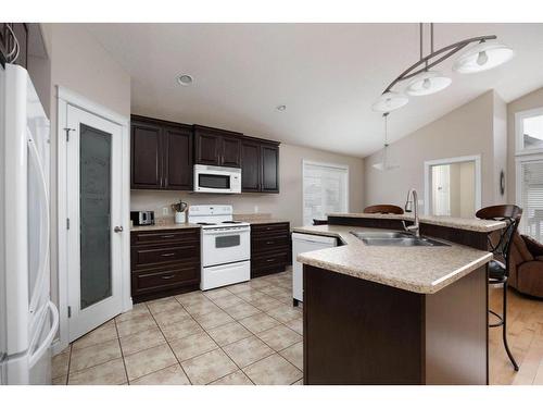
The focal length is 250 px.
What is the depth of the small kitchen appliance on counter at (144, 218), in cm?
318.6
